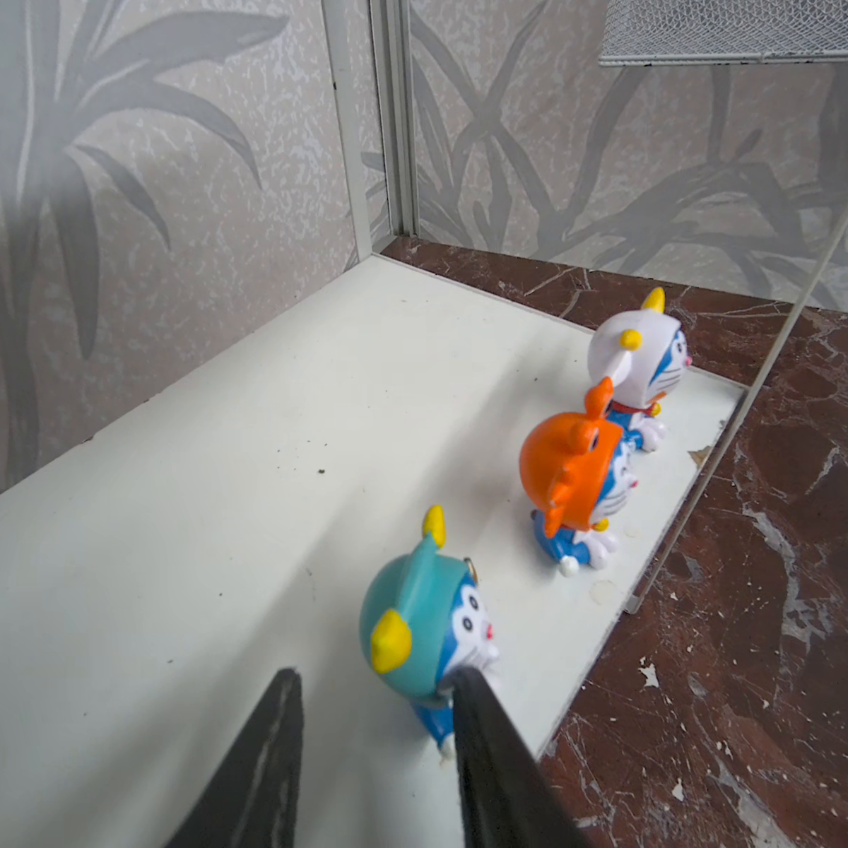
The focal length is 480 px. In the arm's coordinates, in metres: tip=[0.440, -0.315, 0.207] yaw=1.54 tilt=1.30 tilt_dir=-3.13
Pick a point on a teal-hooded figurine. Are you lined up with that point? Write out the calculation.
Teal-hooded figurine: at (425, 628)
Where the gripper would land if lowered vertically: (374, 697)
Gap right in the image ≈ 0.012 m
Gap up in the image ≈ 0.007 m
Image right, in the arm's axes = (cos(yaw), sin(yaw)) = (cos(1.54), sin(1.54)) = (0.031, 1.000)
Image up, in the arm's axes = (-sin(yaw), cos(yaw)) = (-1.000, 0.031)
Move = gap right * image right + gap up * image up = 0.012 * (0.031, 1.000) + 0.007 * (-1.000, 0.031) = (-0.007, 0.012) m
Target = tip + move = (0.440, -0.315) + (-0.007, 0.012) = (0.433, -0.303) m
Length of the move = sqrt((-0.007)^2 + 0.012^2) = 0.014 m
Lined up (within 0.02 m)? 0.014 < 0.02, so yes
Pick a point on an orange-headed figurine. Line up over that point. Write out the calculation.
Orange-headed figurine: at (576, 449)
Where the gripper would land if lowered vertically: (374, 697)
Gap right in the image ≈ 0.051 m
Gap up in the image ≈ 0.043 m
Image right, in the arm's axes = (cos(yaw), sin(yaw)) = (cos(1.54), sin(1.54)) = (0.031, 1.000)
Image up, in the arm's axes = (-sin(yaw), cos(yaw)) = (-1.000, 0.031)
Move = gap right * image right + gap up * image up = 0.051 * (0.031, 1.000) + 0.043 * (-1.000, 0.031) = (-0.041, 0.052) m
Target = tip + move = (0.440, -0.315) + (-0.041, 0.052) = (0.399, -0.263) m
Length of the move = sqrt((-0.041)^2 + 0.052^2) = 0.066 m
Lined up before moving (within 0.02 m)? 0.066 >= 0.02, so no
